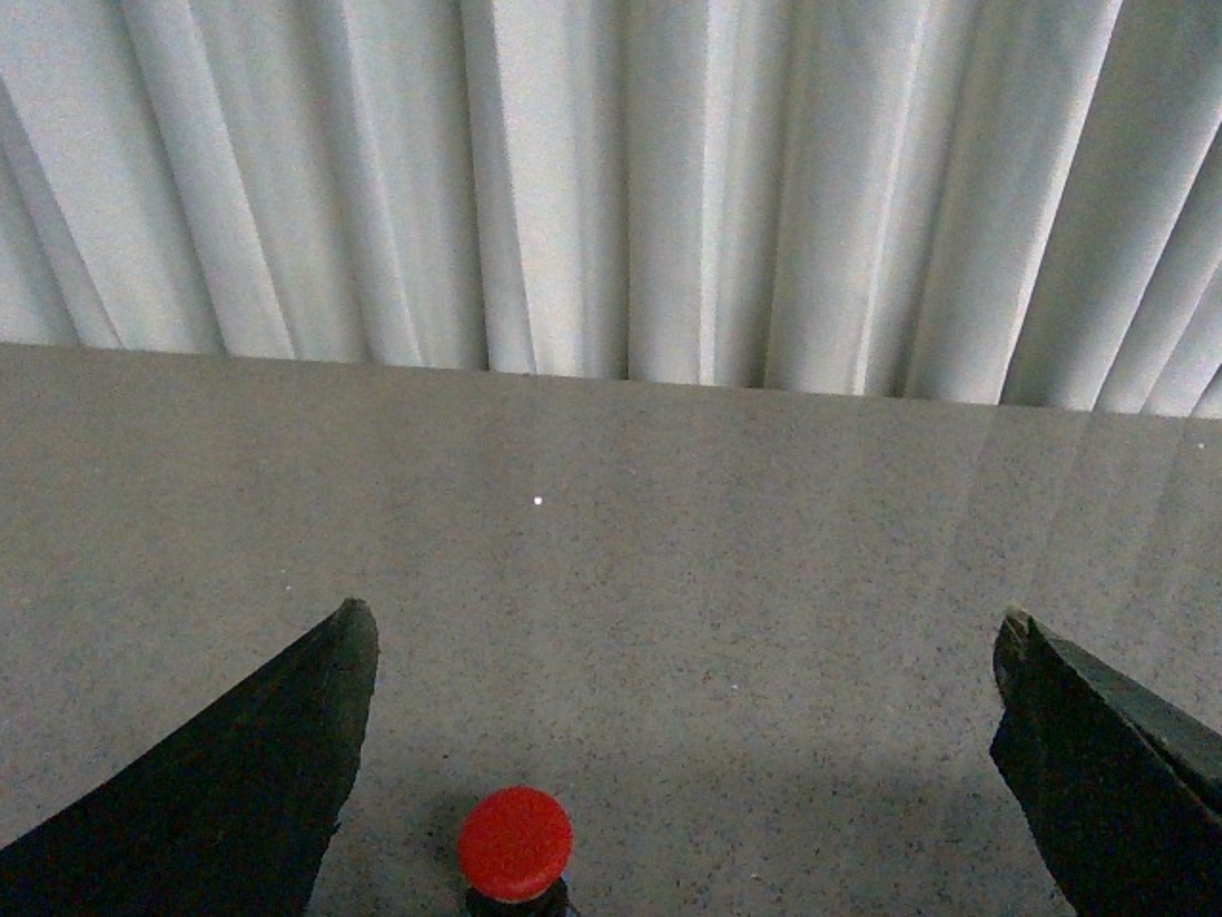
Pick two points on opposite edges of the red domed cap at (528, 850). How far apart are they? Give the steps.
True span ≈ 3.6 cm
Opposite edges: (468, 820), (564, 868)
Apparent span = sqrt((564 - 468)^2 + (868 - 820)^2) = 107 px
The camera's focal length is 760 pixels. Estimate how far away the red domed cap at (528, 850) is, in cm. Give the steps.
Depth = focal length * true span / apparent span = 760 * 3.6 / 107 = 25.6 cm
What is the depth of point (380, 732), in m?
0.379
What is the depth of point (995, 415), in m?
0.681
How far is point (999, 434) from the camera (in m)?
0.648
